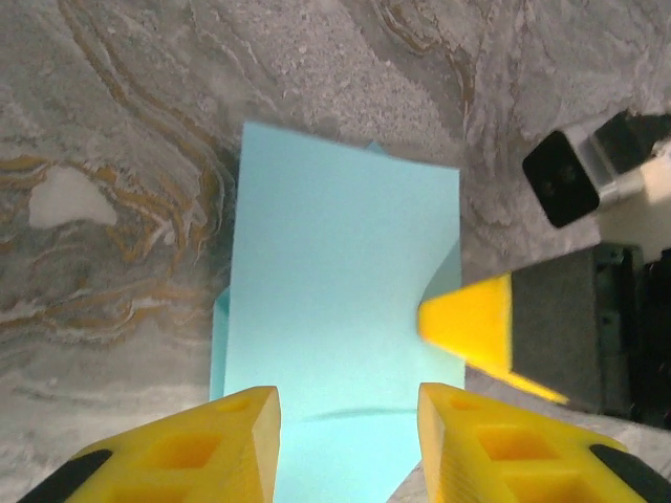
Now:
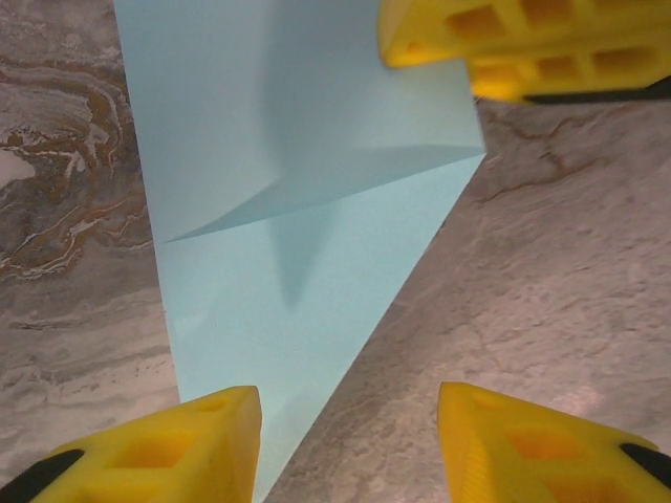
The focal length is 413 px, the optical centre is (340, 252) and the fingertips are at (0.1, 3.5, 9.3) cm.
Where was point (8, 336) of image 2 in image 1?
[7, 403]
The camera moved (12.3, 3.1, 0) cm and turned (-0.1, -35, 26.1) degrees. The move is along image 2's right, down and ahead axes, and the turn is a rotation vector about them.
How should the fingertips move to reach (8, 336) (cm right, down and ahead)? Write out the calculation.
In image 1: (7, 403)
Lens distortion: small
With the camera's turn undone = (7, 403) rotated by (0.1, 35, -26.1) degrees = (381, 431)
Parallax in x = 381 − 8 = 373 px
Pixels from centre = 381 − 340 = 41 px
Depth = (focal length × move right − pixels from centre × move ahead) ÷ parallax = (413 × 12.3 − 41 × 0) ÷ 373 = (5079.9 − 0) ÷ 373 = 5079.9 ÷ 373 = 13.6 cm
Right of the camera ≈ -11.1 cm
Down from the camera ≈ 2.8 cm
From the fingertips = (right, down, depth) − fingertips = (-11.1, 2.8, 13.6) − (0.1, 3.5, 9.3) = (-11.2, -0.7, 4.3) cm
If I closed now, would that point be between the fingertips? no
